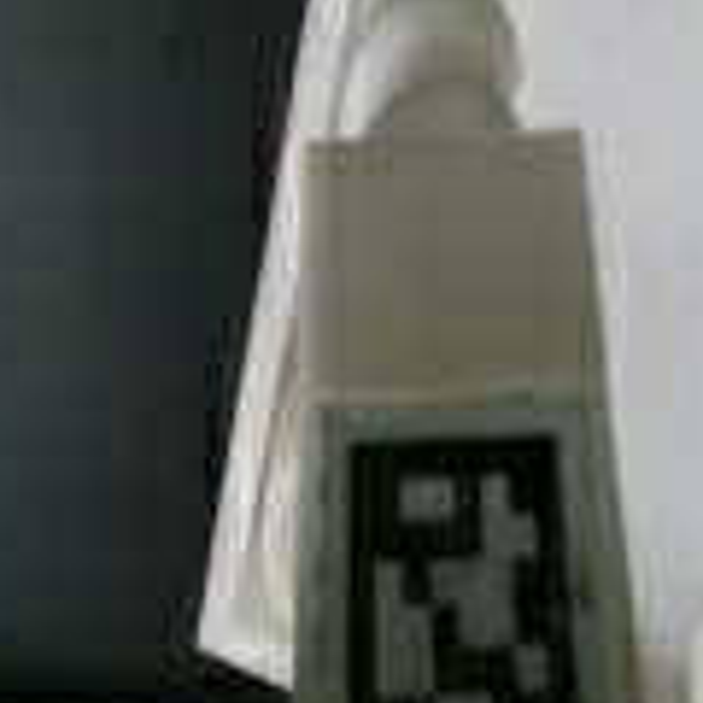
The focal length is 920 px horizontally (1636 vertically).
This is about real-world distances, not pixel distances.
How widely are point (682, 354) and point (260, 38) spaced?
0.113 m

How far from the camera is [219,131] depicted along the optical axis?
8.29 inches

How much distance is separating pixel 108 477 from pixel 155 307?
0.032 m

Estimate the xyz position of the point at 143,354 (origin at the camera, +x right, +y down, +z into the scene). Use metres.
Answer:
(-0.050, 0.001, 0.225)

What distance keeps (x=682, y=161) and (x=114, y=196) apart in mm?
132

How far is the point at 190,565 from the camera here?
0.805ft

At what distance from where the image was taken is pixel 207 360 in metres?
0.228

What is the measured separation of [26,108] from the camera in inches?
8.18

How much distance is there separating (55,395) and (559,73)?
127 millimetres

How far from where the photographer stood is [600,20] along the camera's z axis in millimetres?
208

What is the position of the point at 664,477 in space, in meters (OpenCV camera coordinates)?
(0.083, 0.019, 0.240)

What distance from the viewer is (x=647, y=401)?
0.235 metres

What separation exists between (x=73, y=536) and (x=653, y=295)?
0.151 meters

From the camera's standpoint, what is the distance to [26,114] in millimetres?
208

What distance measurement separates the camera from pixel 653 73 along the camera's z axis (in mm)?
212

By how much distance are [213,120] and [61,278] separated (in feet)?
0.137

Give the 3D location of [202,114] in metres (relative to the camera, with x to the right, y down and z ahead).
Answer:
(-0.033, -0.029, 0.209)

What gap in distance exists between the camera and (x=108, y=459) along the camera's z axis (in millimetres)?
234
